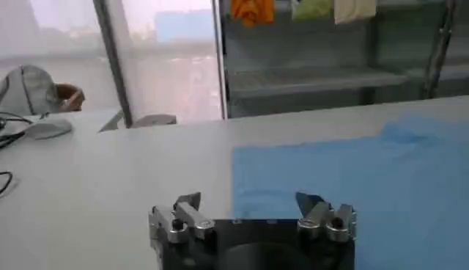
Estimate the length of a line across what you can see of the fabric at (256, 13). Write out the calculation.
True size ≈ 17.8 cm
Opposite edges: (231, 13), (273, 13)
Size in the image = 273 − 231 = 42 px
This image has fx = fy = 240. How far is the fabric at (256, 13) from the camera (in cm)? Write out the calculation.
Depth = focal length × true size ÷ size in the image = 240 × 17.8 ÷ 42 = 101.7 cm
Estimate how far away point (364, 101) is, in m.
1.57
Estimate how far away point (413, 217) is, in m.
0.29
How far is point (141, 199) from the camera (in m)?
0.35
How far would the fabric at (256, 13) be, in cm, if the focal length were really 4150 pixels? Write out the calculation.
Depth = focal length × true size ÷ size in the image = 4150 × 17.8 ÷ 42 = 1758.8 cm
